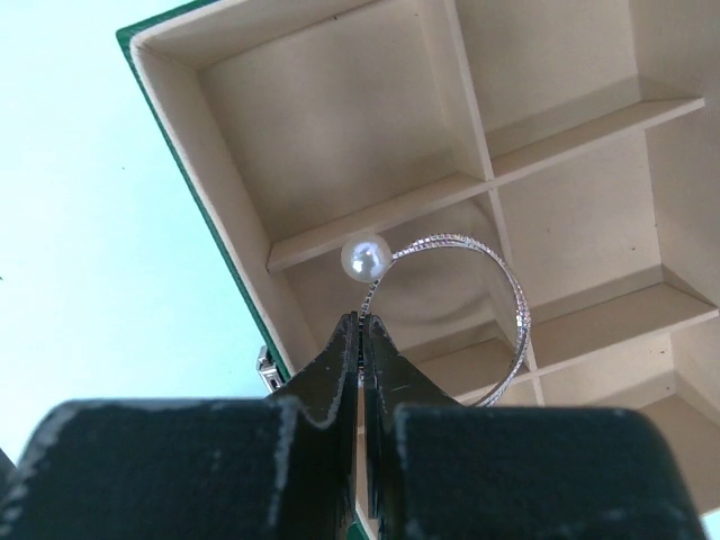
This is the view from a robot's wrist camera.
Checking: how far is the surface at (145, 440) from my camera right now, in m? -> ~0.033 meters
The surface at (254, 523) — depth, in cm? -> ~2.9 centimeters
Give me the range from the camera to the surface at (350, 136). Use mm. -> ~164 millimeters
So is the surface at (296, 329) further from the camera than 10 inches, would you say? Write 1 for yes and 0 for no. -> 0
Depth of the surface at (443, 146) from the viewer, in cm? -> ~16.9 centimeters
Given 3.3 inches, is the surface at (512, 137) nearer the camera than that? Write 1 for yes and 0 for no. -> 0
